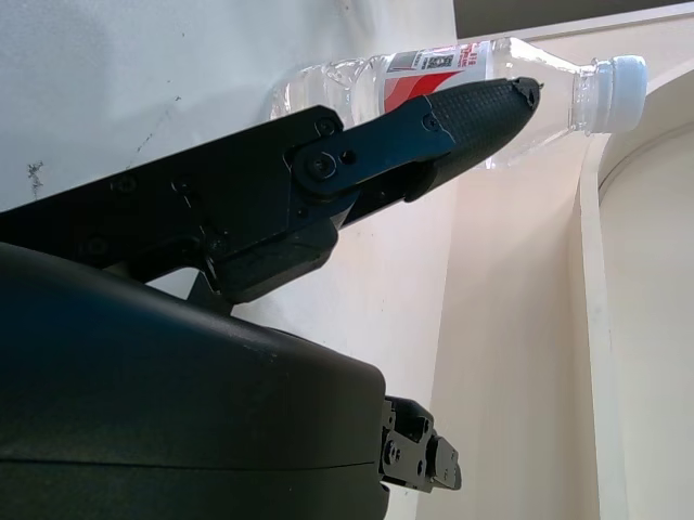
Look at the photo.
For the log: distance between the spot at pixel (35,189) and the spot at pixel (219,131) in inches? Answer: 3.3 inches
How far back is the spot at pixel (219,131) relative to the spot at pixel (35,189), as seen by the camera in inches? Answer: 2.8 inches
